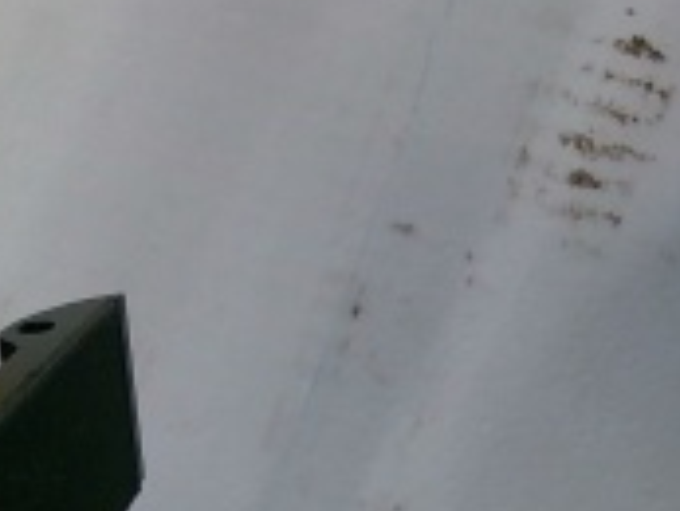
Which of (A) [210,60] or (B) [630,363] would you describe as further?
(A) [210,60]

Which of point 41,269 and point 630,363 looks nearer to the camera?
point 630,363

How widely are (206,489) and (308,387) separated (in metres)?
0.05

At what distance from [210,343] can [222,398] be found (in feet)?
0.06

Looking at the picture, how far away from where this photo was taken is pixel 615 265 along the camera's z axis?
0.28m

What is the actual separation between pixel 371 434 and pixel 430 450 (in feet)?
0.07

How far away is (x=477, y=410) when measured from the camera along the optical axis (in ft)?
0.93

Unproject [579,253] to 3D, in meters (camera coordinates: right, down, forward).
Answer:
(0.079, -0.001, 0.278)

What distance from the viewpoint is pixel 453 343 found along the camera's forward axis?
0.930 ft

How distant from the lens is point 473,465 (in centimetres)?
28.2

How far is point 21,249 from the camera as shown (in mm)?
306

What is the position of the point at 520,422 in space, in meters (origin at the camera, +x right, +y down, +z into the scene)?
(0.061, 0.056, 0.280)

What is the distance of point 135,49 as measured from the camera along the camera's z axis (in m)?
0.30

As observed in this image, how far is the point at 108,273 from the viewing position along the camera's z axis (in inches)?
11.84

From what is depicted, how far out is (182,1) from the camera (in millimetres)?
297

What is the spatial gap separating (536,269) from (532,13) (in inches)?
3.27

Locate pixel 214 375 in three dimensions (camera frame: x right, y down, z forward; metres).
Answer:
(-0.043, 0.042, 0.296)

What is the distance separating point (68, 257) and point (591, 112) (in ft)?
0.60

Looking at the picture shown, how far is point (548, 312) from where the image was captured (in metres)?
0.28

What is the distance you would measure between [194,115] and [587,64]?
0.13 m
